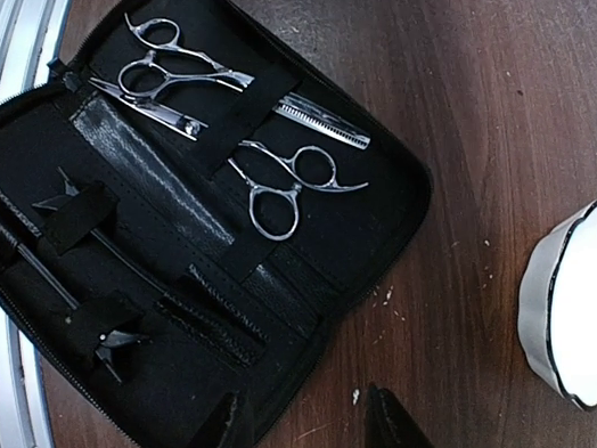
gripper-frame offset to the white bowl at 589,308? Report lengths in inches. right: 6.8 inches; down: 1.9 inches; forward: 3.2 inches
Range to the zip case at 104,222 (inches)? 6.8 inches
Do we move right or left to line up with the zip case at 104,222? left
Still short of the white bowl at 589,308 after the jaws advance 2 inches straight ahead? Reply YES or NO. YES
